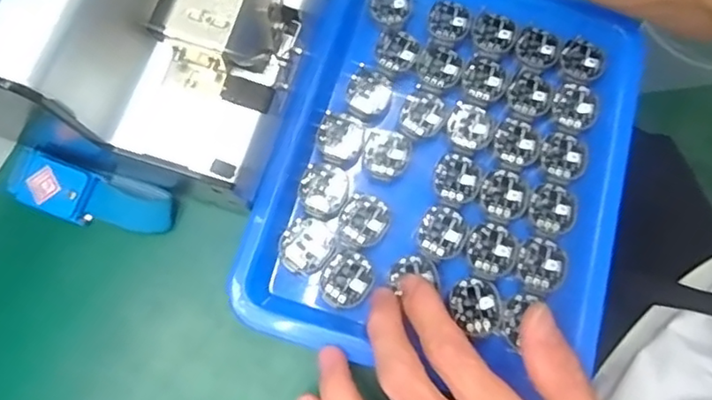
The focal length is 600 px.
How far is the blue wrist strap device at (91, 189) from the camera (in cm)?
30.1
